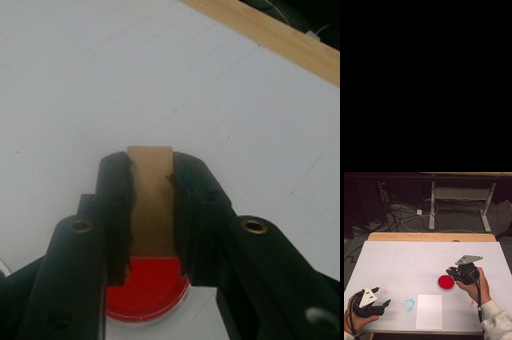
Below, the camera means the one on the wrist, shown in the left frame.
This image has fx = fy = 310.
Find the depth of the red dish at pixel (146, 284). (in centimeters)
19 cm
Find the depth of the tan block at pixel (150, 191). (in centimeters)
10 cm
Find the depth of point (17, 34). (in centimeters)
31 cm
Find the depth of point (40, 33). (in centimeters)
32 cm
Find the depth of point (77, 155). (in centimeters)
24 cm
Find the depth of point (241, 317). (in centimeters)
7 cm
